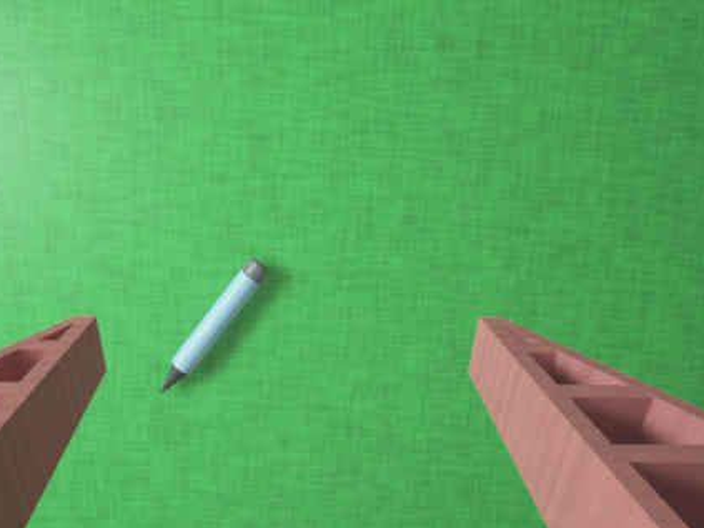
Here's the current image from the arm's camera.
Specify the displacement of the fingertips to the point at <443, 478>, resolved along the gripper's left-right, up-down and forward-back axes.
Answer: 9.6cm to the right / 17.2cm down / 12.4cm forward
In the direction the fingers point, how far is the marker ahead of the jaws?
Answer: About 13.2cm
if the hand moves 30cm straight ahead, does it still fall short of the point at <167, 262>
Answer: No
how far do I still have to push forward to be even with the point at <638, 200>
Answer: About 17.3cm
